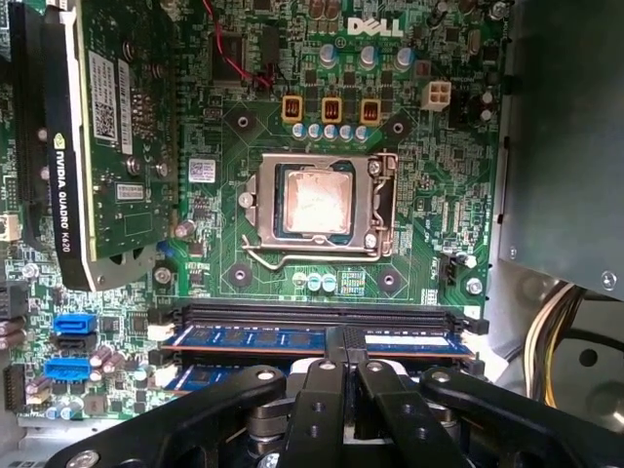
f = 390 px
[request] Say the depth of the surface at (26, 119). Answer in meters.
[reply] about 0.180 m
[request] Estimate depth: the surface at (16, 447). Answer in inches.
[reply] about 8.3 in
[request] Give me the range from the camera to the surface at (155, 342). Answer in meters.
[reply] about 0.198 m
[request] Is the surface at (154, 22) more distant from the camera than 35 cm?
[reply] no
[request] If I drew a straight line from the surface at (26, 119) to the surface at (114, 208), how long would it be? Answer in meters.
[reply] about 0.096 m
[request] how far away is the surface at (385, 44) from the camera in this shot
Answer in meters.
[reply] about 0.181 m
